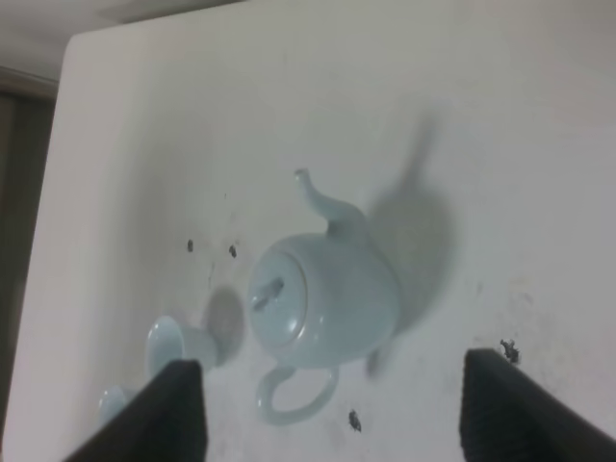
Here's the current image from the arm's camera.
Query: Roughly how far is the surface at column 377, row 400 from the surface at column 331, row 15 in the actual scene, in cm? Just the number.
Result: 25.3
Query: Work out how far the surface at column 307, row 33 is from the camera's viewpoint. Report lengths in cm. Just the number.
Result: 41.9
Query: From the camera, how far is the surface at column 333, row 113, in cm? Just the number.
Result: 39.0
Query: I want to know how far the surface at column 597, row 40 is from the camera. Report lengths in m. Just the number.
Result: 0.264
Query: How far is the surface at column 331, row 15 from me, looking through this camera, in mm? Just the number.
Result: 401
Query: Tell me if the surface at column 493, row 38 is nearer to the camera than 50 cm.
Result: Yes.
